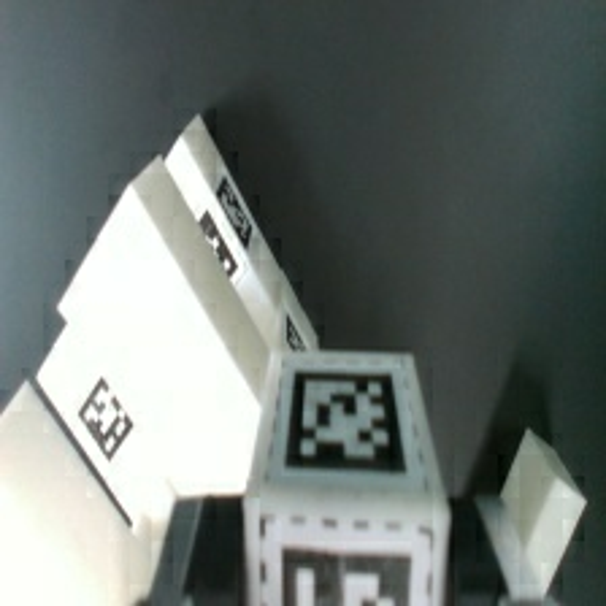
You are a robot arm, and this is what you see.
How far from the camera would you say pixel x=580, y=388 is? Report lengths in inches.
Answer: Depth: 9.9 in.
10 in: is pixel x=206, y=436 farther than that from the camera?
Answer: nope
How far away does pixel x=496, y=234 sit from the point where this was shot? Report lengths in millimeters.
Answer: Maybe 232 mm.
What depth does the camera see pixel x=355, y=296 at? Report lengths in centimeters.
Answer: Estimated at 23.3 cm.
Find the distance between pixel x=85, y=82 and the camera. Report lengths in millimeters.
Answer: 206 mm.
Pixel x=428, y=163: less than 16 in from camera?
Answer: yep
